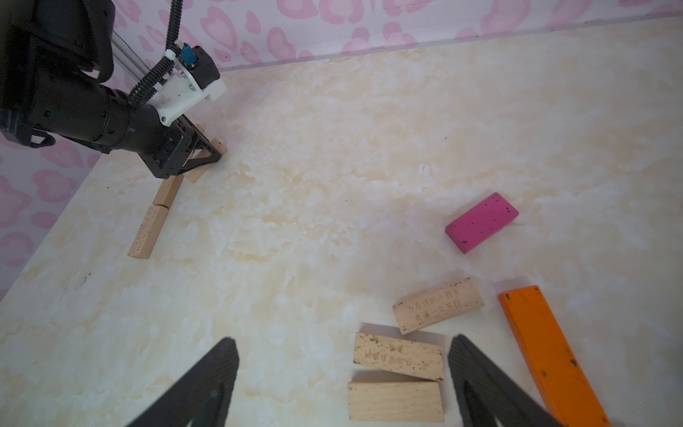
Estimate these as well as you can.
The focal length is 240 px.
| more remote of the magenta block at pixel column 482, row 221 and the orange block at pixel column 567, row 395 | the magenta block |
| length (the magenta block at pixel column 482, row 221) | 64 mm |
